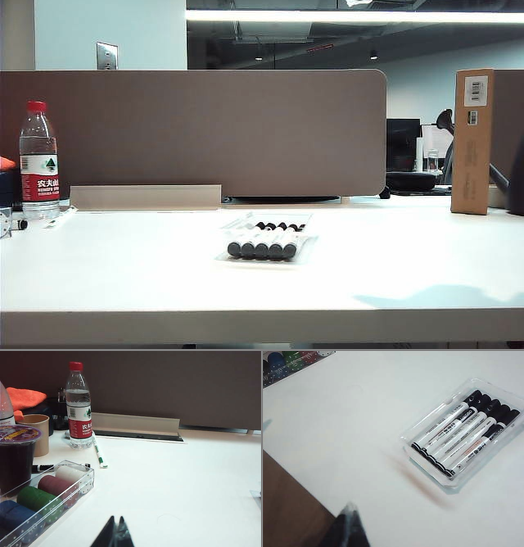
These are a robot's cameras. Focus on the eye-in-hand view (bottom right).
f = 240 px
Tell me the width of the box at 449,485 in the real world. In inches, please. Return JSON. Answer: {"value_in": 4.4}
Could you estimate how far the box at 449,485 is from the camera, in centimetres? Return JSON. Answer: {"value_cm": 31.2}
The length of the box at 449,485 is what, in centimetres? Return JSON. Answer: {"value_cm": 17.2}
